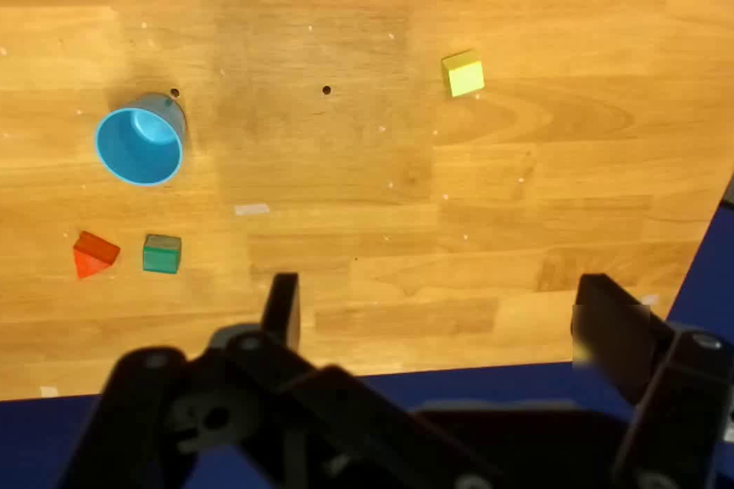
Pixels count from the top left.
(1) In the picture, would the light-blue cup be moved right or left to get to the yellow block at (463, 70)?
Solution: right
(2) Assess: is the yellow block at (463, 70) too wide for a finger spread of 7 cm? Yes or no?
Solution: No
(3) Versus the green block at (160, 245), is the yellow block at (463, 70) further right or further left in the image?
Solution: right
